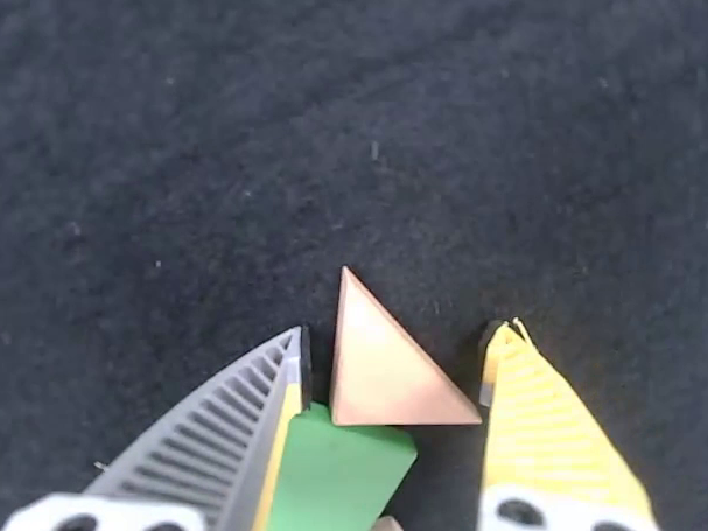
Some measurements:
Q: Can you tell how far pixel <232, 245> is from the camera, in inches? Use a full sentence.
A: The range from the camera to pixel <232, 245> is 4.7 inches.
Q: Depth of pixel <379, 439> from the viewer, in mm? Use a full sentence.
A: From the viewpoint of this photo, pixel <379, 439> is 133 millimeters away.
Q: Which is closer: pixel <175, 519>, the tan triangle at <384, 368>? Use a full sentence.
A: Weighing pixel <175, 519> against the tan triangle at <384, 368> for camera distance, the nearer is pixel <175, 519>.
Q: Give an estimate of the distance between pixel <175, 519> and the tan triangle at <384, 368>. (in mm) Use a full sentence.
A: Between pixel <175, 519> and the tan triangle at <384, 368>, the distance is 65 millimeters.
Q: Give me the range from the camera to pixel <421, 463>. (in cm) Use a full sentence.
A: In this image, the depth of pixel <421, 463> is roughly 14.8 centimeters.
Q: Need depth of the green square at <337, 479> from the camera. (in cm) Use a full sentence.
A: Along the camera's viewing axis, the green square at <337, 479> is 13.5 centimeters out.
